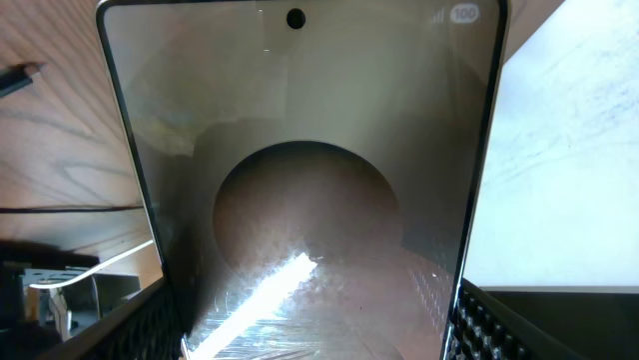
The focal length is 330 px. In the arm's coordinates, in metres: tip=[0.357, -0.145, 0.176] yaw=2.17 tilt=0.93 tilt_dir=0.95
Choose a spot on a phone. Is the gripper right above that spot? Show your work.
Phone: at (305, 105)
Spot straight below the gripper: (318, 295)
Error right in the picture ≈ 0.014 m, ignoring height (the point only appears left of the landing spot because of the viewpoint)
Error up in the picture ≈ 0.038 m
Picture right, in the arm's axes = (cos(yaw), sin(yaw)) = (cos(2.17), sin(2.17)) = (-0.564, 0.826)
Picture up, in the arm's axes = (-sin(yaw), cos(yaw)) = (-0.826, -0.564)
Move = error right × picture right + error up × picture up = 0.014 × (-0.564, 0.826) + 0.038 × (-0.826, -0.564) = (-0.039, -0.010) m
New position = tip + move = (0.357, -0.145) + (-0.039, -0.010) = (0.318, -0.155) m
Length of the move = √((-0.039)² + (-0.010)²) = 0.040 m
Lined up (within 0.02 m)? 0.040 ≥ 0.02, so no
